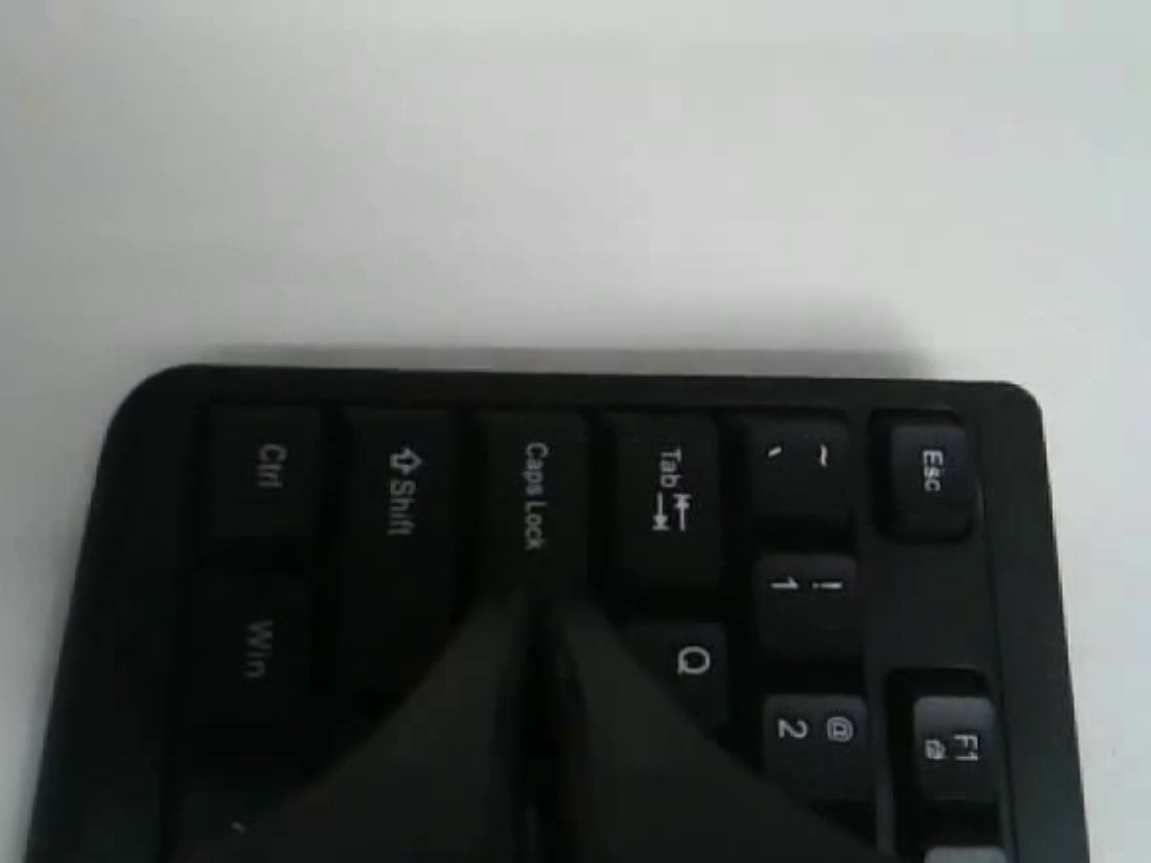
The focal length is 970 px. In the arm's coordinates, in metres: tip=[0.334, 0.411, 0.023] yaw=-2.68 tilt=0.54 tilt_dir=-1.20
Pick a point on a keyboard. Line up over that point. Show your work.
Keyboard: at (544, 513)
Where the gripper would land: (516, 684)
Gap right in the picture ~ 0.001 m
Gap up in the picture ~ 0.025 m
Picture right, in the arm's axes = (cos(yaw), sin(yaw)) = (cos(-2.68), sin(-2.68)) = (-0.895, -0.445)
Picture up, in the arm's axes = (-sin(yaw), cos(yaw)) = (0.445, -0.895)
Move = gap right * picture right + gap up * picture up = 0.001 * (-0.895, -0.445) + 0.025 * (0.445, -0.895) = (0.010, -0.023) m
New position = tip + move = (0.334, 0.411) + (0.010, -0.023) = (0.344, 0.388) m
Distance to move = sqrt(0.010**2 + (-0.023)**2) = 0.025 m
Lined up before the move (within 0.02 m)? 0.025 >= 0.02, so no
